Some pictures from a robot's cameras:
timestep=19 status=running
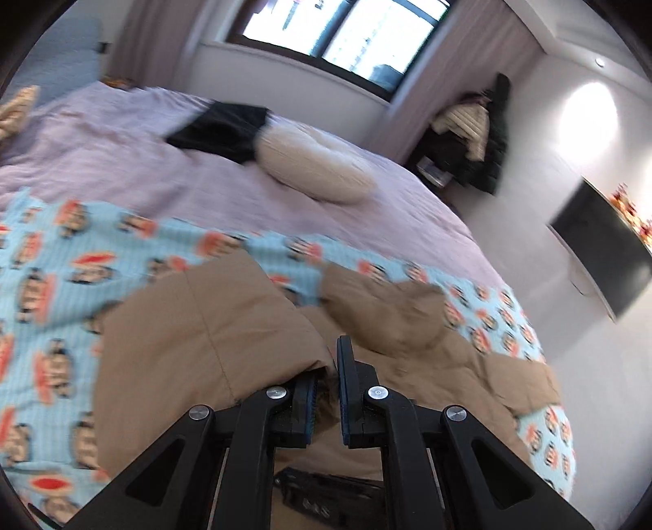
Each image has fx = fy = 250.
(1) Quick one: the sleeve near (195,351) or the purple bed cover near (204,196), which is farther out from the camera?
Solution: The purple bed cover
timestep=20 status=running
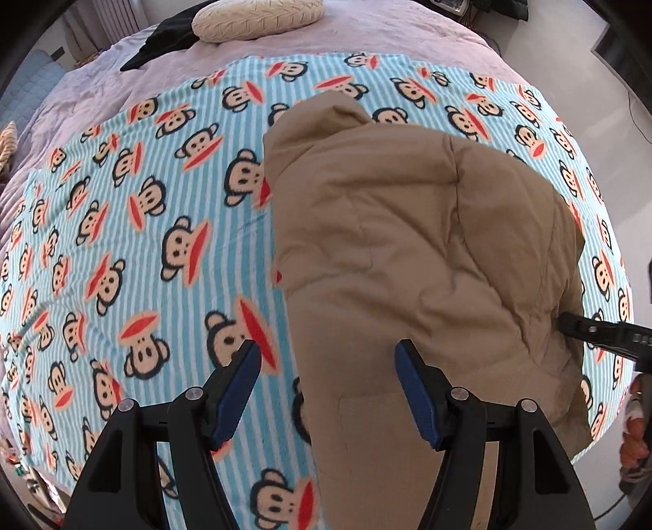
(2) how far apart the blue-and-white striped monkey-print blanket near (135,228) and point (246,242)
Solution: Approx. 17.8 centimeters
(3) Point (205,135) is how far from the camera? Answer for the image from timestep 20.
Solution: Approx. 29.3 centimeters
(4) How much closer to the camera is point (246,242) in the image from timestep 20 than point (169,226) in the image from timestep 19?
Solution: 6.6 centimeters
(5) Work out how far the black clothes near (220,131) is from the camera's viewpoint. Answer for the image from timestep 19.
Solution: Approx. 58.4 centimeters
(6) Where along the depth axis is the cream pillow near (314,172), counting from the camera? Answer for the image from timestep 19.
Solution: Approx. 55.7 centimeters
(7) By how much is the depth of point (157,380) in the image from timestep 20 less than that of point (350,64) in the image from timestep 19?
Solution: 109.9 centimeters
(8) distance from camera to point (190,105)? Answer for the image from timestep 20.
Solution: Approx. 30.6 centimeters
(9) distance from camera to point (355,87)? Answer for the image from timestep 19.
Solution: Approx. 136.1 centimeters
